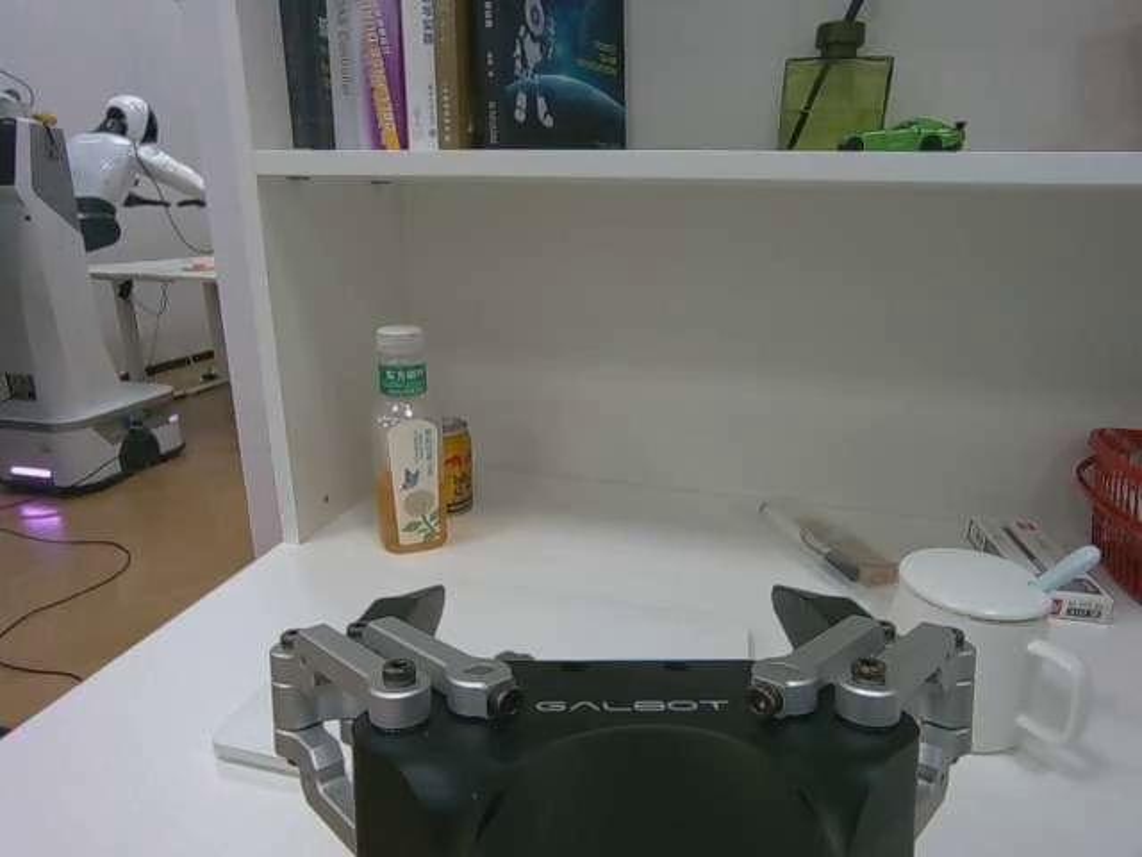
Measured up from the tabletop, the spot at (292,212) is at 0.293 meters.
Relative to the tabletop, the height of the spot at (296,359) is 0.167 meters.
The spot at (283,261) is 0.253 meters above the tabletop.
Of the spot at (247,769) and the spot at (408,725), the spot at (247,769) is lower.
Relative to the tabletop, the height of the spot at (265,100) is 0.378 meters.
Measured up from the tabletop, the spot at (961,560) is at 0.097 meters.
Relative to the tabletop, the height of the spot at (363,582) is 0.000 meters.
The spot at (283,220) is 0.286 meters above the tabletop.
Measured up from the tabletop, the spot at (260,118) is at 0.364 meters.
